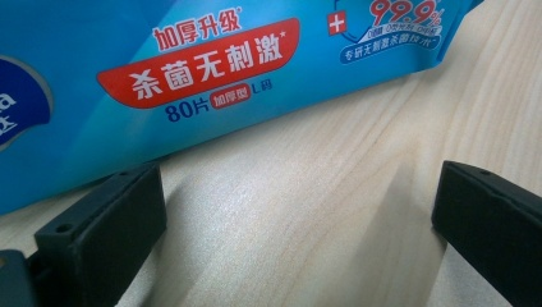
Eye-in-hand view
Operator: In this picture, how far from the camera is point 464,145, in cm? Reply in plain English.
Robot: Point 464,145 has a depth from the camera of 11.3cm.
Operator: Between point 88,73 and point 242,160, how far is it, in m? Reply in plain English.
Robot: In the real scene, point 242,160 and point 88,73 are separated by 0.057m, point to point.
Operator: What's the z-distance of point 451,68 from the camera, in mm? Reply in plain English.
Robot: From where the picture was taken, point 451,68 is about 132mm away.
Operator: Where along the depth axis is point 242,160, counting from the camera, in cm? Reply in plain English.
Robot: Seen from the camera, point 242,160 lies at a depth of 10.8cm.
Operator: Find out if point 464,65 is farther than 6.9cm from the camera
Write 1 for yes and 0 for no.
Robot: 1
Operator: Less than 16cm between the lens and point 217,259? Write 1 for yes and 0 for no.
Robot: 1
